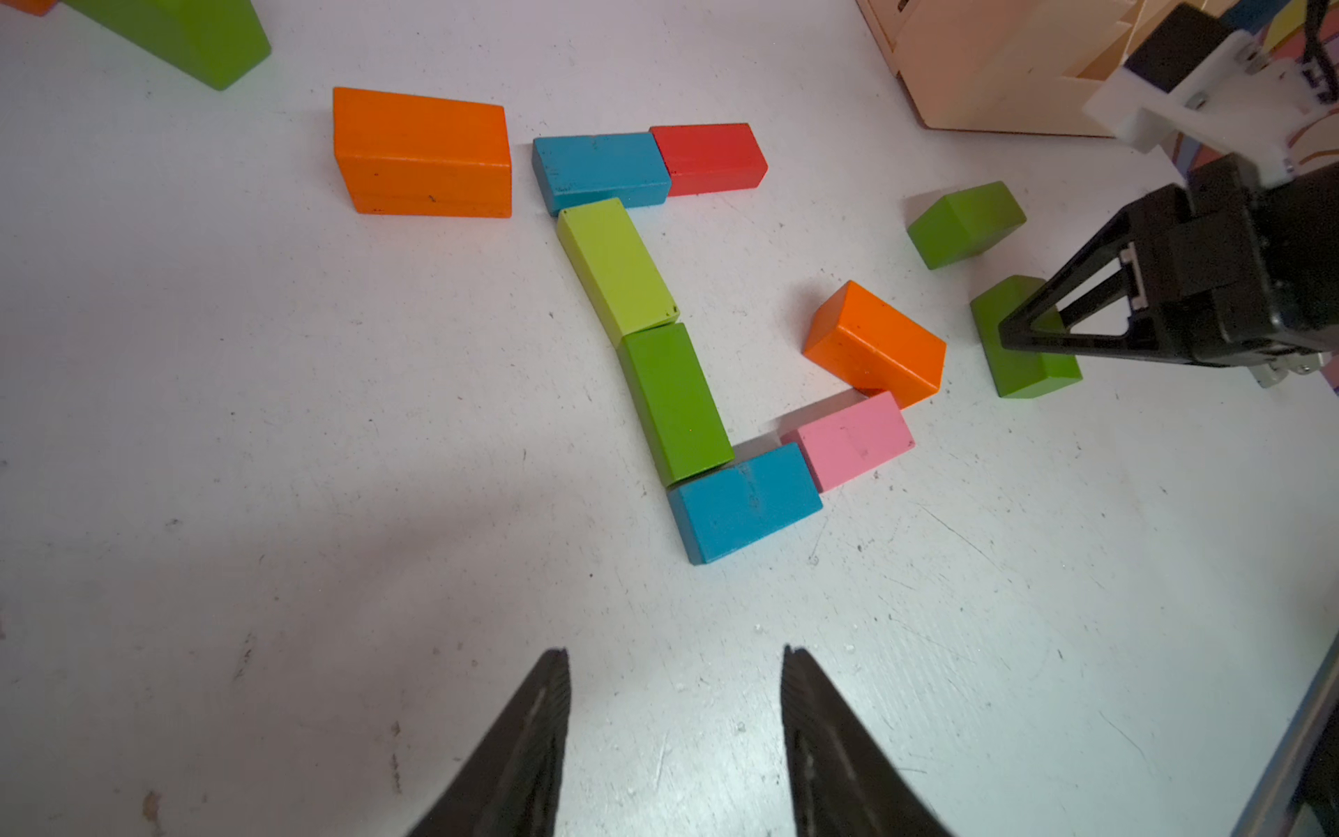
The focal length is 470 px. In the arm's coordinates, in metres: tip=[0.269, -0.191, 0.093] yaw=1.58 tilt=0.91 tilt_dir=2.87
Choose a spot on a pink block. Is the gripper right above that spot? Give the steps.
Pink block: pixel (853, 440)
Where the gripper would land: (596, 651)
Error right in the image ≈ 0.110 m
Error up in the image ≈ 0.079 m
Image right, in the arm's axes = (cos(yaw), sin(yaw)) = (cos(1.58), sin(1.58)) = (-0.009, 1.000)
Image up, in the arm's axes = (-sin(yaw), cos(yaw)) = (-1.000, -0.009)
Move = error right * image right + error up * image up = 0.110 * (-0.009, 1.000) + 0.079 * (-1.000, -0.009) = (-0.080, 0.109) m
Target = tip + move = (0.269, -0.191) + (-0.080, 0.109) = (0.189, -0.082) m
Length of the move = sqrt((-0.080)^2 + 0.109^2) = 0.135 m
Lined up (within 0.02 m)? 0.135 >= 0.02, so no
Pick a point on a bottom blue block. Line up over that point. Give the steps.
Bottom blue block: pixel (750, 498)
Where the gripper would land: (596, 651)
Error right in the image ≈ 0.056 m
Error up in the image ≈ 0.050 m
Image right, in the arm's axes = (cos(yaw), sin(yaw)) = (cos(1.58), sin(1.58)) = (-0.009, 1.000)
Image up, in the arm's axes = (-sin(yaw), cos(yaw)) = (-1.000, -0.009)
Move = error right * image right + error up * image up = 0.056 * (-0.009, 1.000) + 0.050 * (-1.000, -0.009) = (-0.051, 0.056) m
Target = tip + move = (0.269, -0.191) + (-0.051, 0.056) = (0.218, -0.135) m
Length of the move = sqrt((-0.051)^2 + 0.056^2) = 0.076 m
Lined up to begin with (within 0.02 m)? 0.076 >= 0.02, so no
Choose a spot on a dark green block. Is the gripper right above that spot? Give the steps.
Dark green block: pixel (1029, 373)
Where the gripper would land: (596, 651)
Error right in the image ≈ 0.233 m
Error up in the image ≈ 0.127 m
Image right, in the arm's axes = (cos(yaw), sin(yaw)) = (cos(1.58), sin(1.58)) = (-0.009, 1.000)
Image up, in the arm's axes = (-sin(yaw), cos(yaw)) = (-1.000, -0.009)
Move = error right * image right + error up * image up = 0.233 * (-0.009, 1.000) + 0.127 * (-1.000, -0.009) = (-0.129, 0.232) m
Target = tip + move = (0.269, -0.191) + (-0.129, 0.232) = (0.140, 0.041) m
Length of the move = sqrt((-0.129)^2 + 0.232^2) = 0.265 m
Lined up (within 0.02 m)? 0.265 >= 0.02, so no
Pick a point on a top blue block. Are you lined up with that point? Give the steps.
Top blue block: pixel (588, 169)
Where the gripper would land: (596, 651)
Error right in the image ≈ -0.017 m
Error up in the image ≈ 0.186 m
Image right, in the arm's axes = (cos(yaw), sin(yaw)) = (cos(1.58), sin(1.58)) = (-0.009, 1.000)
Image up, in the arm's axes = (-sin(yaw), cos(yaw)) = (-1.000, -0.009)
Move = error right * image right + error up * image up = -0.017 * (-0.009, 1.000) + 0.186 * (-1.000, -0.009) = (-0.186, -0.019) m
Target = tip + move = (0.269, -0.191) + (-0.186, -0.019) = (0.083, -0.210) m
Length of the move = sqrt((-0.186)^2 + (-0.019)^2) = 0.187 m
Lined up (within 0.02 m)? 0.187 >= 0.02, so no
